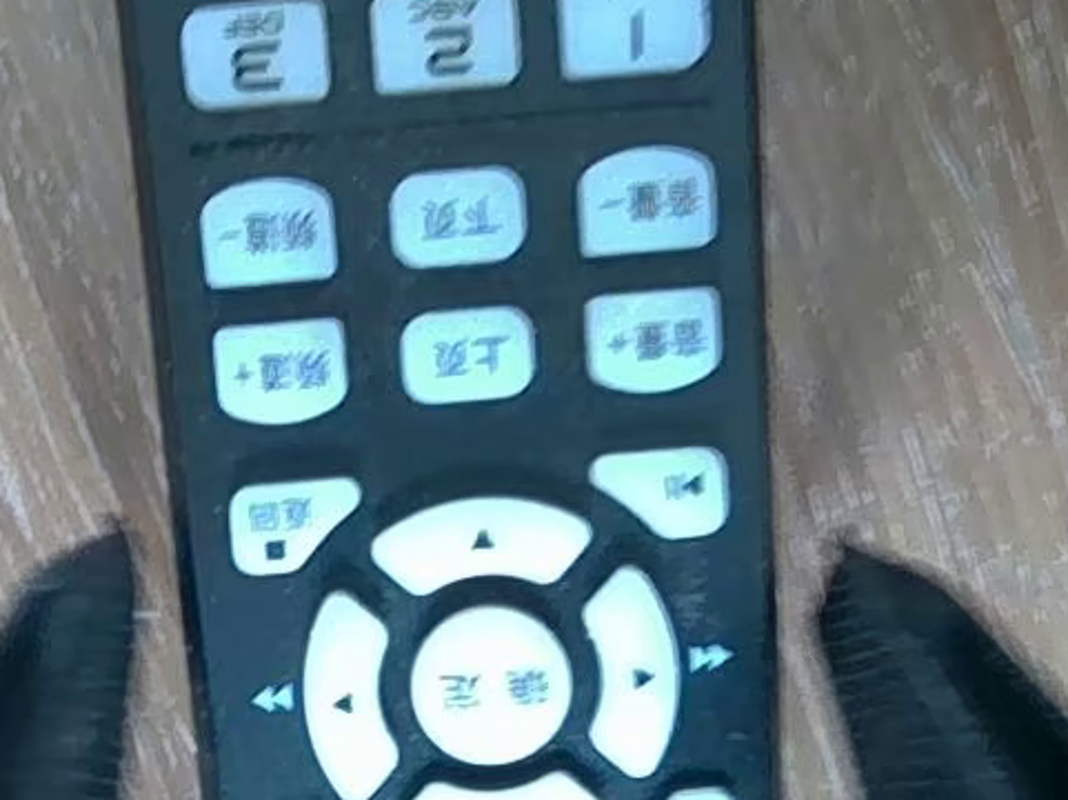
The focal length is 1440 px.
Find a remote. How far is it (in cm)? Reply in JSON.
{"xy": [471, 252], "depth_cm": 10.4}
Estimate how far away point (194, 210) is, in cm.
10.5
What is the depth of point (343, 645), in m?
0.109
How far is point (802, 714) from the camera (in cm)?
14.3
